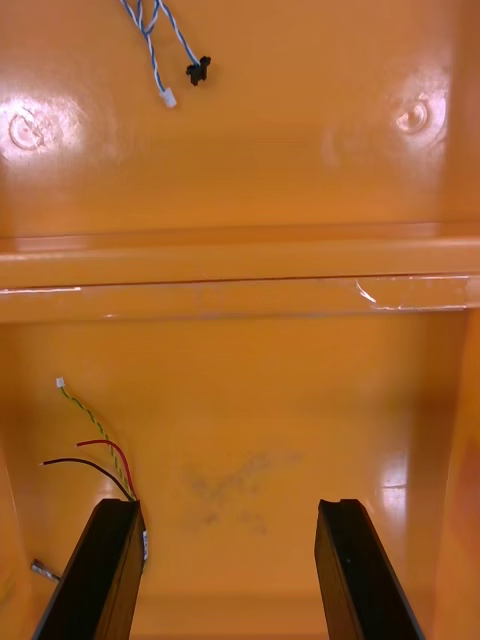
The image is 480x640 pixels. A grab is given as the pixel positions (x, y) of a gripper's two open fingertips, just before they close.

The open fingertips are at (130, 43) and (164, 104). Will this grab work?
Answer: No

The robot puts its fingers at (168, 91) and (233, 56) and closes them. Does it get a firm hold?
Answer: Yes

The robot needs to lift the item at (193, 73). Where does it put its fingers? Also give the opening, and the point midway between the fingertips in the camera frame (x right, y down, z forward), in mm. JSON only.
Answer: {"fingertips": [[183, 48], [218, 99]], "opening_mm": 30, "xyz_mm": [-16, -128, 204]}

